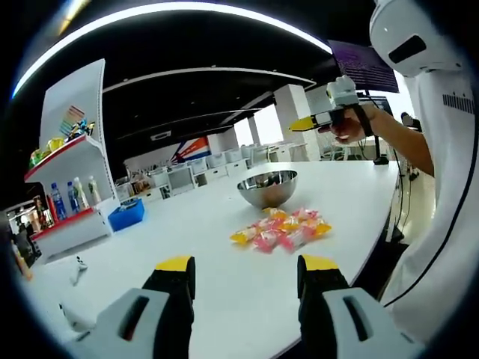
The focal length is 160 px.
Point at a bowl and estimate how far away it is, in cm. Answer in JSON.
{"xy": [270, 188], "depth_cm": 41.5}
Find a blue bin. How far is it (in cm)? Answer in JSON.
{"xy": [120, 220], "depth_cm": 60.5}
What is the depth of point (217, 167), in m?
2.644
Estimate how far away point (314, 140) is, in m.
4.279
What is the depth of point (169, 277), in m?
0.071
